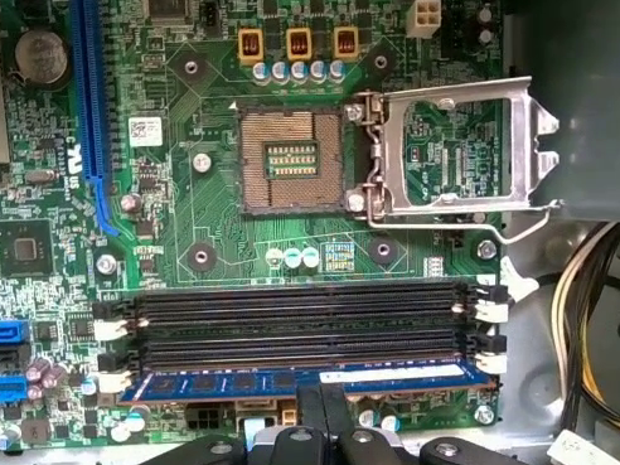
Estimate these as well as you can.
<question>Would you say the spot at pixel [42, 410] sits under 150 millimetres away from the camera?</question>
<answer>No</answer>
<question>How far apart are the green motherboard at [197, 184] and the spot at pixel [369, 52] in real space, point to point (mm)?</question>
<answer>Looks like 87 millimetres.</answer>
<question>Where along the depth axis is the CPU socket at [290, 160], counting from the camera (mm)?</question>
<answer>Looks like 203 millimetres.</answer>
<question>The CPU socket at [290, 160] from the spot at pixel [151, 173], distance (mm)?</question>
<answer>About 56 millimetres.</answer>
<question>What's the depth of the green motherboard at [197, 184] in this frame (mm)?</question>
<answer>The depth is 201 millimetres.</answer>
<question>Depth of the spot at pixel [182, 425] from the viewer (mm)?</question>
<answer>Somewhere near 207 millimetres.</answer>
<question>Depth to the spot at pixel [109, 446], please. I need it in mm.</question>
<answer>The spot at pixel [109, 446] sits about 214 millimetres away.</answer>
